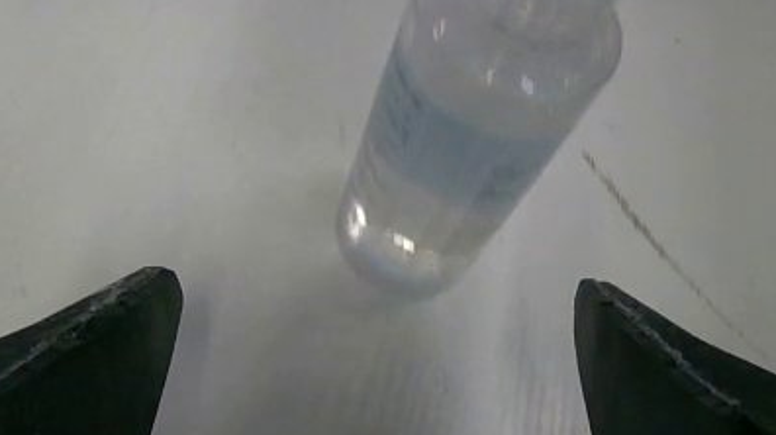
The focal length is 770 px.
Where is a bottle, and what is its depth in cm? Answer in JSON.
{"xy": [508, 38], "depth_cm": 13.3}
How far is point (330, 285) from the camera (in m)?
0.206
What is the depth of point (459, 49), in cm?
13.7
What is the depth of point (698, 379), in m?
0.093
